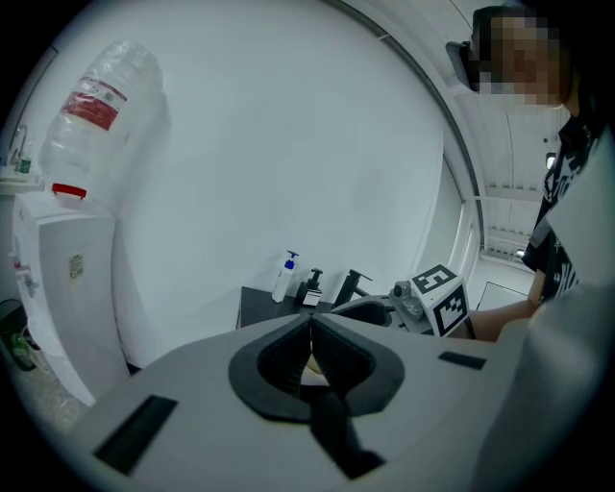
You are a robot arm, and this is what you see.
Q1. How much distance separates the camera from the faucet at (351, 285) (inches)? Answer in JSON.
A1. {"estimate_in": 22.3}

